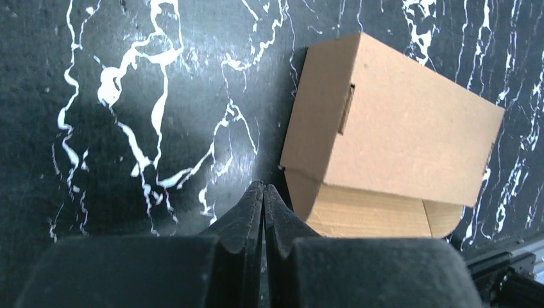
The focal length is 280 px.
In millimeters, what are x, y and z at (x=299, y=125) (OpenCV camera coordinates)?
(23, -22, 194)

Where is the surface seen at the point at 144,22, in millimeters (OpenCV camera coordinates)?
(-68, -75, 153)

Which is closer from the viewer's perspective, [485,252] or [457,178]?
[457,178]

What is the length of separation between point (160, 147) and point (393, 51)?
15.5 cm

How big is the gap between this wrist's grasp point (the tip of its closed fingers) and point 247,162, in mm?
52

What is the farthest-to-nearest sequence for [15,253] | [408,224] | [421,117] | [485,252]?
1. [485,252]
2. [408,224]
3. [421,117]
4. [15,253]

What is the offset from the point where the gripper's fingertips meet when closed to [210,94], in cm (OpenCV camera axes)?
(-3.4, -5.8, 2.7)

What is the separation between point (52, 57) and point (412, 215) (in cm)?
28.7

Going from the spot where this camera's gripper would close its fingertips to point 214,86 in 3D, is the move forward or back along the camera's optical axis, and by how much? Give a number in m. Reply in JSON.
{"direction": "forward", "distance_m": 0.027}

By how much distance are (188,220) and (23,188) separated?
0.090m

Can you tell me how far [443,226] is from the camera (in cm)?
26.7

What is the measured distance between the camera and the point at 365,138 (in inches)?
6.81

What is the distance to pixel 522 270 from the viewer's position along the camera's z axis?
1.460 ft

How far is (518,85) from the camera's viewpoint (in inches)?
13.53

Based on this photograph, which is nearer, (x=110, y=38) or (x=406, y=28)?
(x=110, y=38)

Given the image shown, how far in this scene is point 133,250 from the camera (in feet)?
0.107

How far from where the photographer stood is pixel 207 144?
0.182m

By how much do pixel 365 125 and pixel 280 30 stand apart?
0.284 feet

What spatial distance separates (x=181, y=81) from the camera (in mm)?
168

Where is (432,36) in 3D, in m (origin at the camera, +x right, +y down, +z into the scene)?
(0.156, -0.113, 0.258)

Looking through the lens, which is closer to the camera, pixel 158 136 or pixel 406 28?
pixel 158 136

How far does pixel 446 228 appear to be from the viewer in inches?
10.54

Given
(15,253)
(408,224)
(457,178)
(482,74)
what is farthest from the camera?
(482,74)

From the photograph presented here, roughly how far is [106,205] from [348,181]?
146 millimetres

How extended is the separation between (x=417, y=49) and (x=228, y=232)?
256 mm

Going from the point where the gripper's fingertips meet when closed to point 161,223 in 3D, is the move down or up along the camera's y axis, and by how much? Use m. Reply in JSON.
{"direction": "down", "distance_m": 0.026}

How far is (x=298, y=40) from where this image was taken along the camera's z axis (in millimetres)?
197
